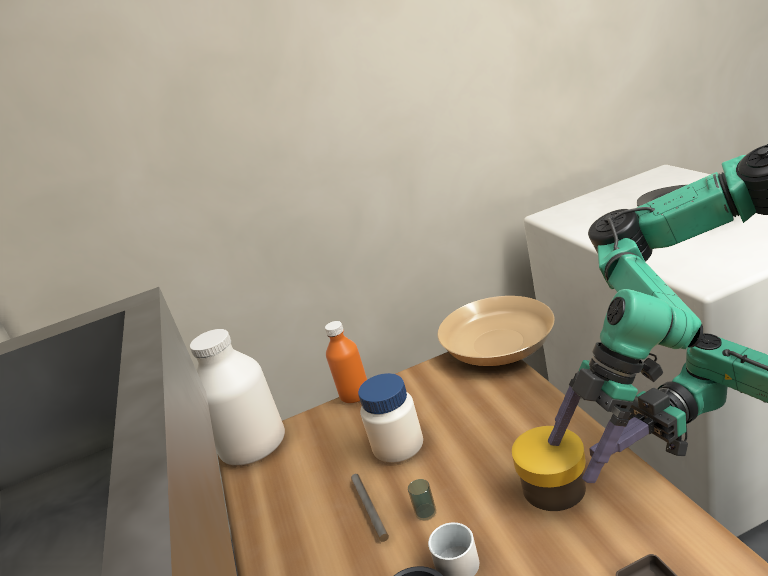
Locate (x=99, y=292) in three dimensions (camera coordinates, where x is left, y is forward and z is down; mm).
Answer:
(831, 1833, 13)

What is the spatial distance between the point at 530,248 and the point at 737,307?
758mm

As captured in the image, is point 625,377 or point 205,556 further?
point 625,377

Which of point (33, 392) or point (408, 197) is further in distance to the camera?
point (408, 197)

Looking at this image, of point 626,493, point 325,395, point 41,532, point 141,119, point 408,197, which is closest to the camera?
point 41,532

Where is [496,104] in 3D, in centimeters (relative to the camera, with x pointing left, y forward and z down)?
(-36.7, 205.0, -59.9)

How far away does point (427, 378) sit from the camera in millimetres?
1376

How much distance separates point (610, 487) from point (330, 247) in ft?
4.089

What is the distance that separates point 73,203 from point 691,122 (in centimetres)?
212.4

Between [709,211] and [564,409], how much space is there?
16.32 inches

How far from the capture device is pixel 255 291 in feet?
6.531

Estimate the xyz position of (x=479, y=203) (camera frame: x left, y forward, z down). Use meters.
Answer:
(-0.327, 2.152, -0.290)

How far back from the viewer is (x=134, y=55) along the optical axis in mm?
1659

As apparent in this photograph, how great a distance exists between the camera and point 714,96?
7.643 ft

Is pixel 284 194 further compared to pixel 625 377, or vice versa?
pixel 284 194

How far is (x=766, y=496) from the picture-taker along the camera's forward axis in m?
1.716

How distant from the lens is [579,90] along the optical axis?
213.4cm

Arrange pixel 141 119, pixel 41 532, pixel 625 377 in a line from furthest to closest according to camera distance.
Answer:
pixel 141 119
pixel 625 377
pixel 41 532

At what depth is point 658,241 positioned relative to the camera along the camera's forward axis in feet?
3.552

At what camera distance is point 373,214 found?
2036 mm

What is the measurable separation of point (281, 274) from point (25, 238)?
2.359 feet

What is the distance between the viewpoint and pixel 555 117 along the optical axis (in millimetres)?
2138

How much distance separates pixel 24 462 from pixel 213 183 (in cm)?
120.9
